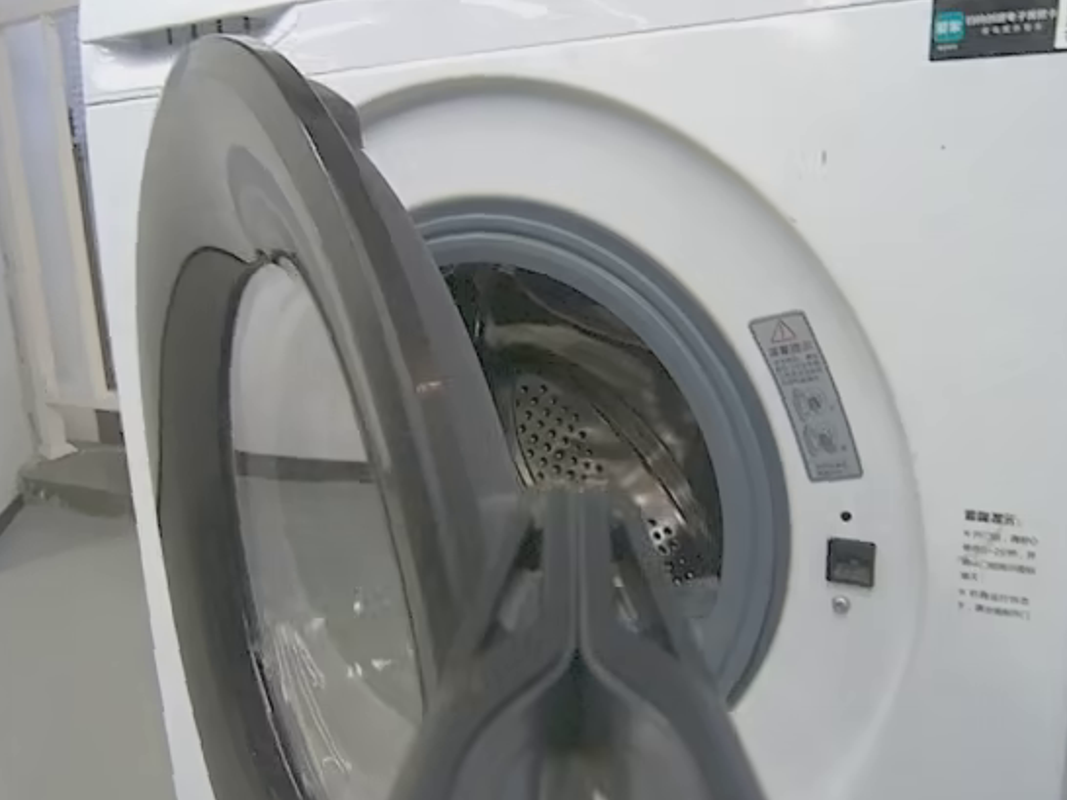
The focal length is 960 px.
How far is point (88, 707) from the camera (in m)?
1.188
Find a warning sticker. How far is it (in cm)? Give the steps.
Pixel: (786, 339)
Opposite edges: (776, 315), (841, 479)
Span in pixels = √((841 − 776)² + (479 − 315)²) = 176 px
Physical span ≈ 7.9 cm
Depth = focal length × physical span ÷ span in pixels = 960 × 7.9 ÷ 176 = 43.1 cm
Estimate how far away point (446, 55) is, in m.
0.481
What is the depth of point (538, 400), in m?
0.515
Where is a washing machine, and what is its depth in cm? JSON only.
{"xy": [602, 61], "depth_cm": 44.0}
